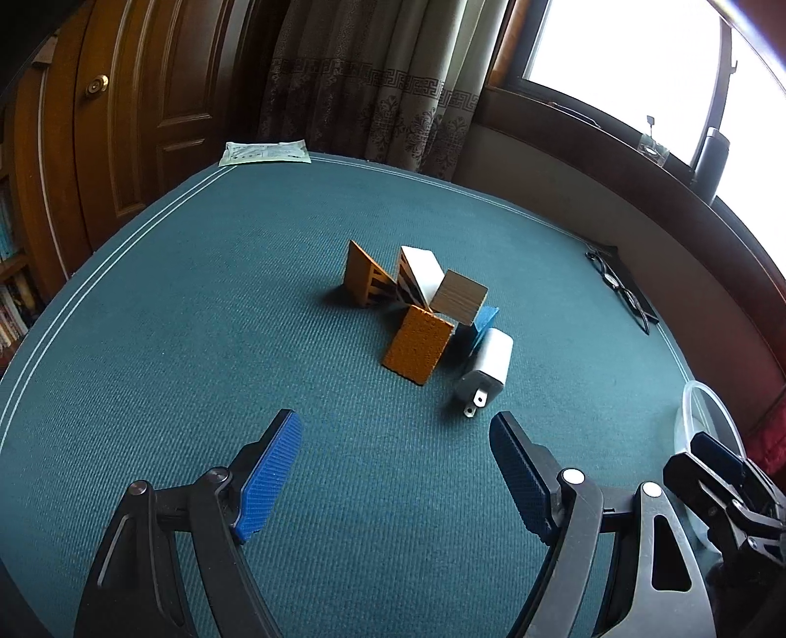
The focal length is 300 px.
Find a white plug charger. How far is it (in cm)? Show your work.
Location: (483, 373)
Edges: (467, 365), (504, 384)
Span in pixels = √((504 − 467)² + (384 − 365)²) = 42 px
Actual span ≈ 2.4 cm
Depth = focal length × actual span / span in pixels = 300 × 2.4 / 42 = 17.1 cm
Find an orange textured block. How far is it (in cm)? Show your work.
Location: (418, 343)
Edges: (401, 376), (433, 315)
Span in pixels = √((433 − 401)² + (376 − 315)²) = 69 px
Actual span ≈ 4.2 cm
Depth = focal length × actual span / span in pixels = 300 × 4.2 / 69 = 18.3 cm
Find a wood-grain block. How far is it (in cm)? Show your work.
Location: (459, 299)
Edges: (438, 289), (479, 309)
Span in pixels = √((479 − 438)² + (309 − 289)²) = 46 px
Actual span ≈ 2.9 cm
Depth = focal length × actual span / span in pixels = 300 × 2.9 / 46 = 18.9 cm
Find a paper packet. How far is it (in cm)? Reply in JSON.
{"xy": [266, 153], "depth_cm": 39.0}
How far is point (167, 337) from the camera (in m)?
0.155
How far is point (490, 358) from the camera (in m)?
0.168
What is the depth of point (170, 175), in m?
0.669
